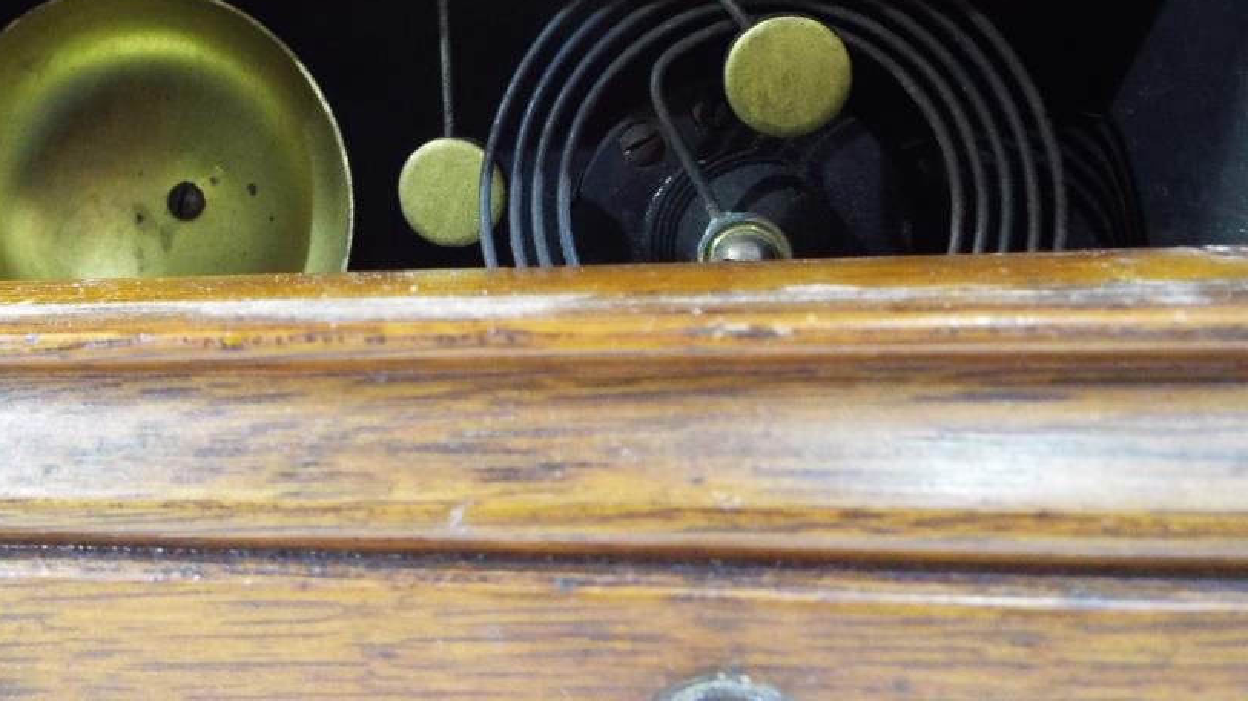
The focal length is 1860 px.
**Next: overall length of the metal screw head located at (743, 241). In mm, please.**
about 13 millimeters

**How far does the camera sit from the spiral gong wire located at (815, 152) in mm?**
about 297 millimeters

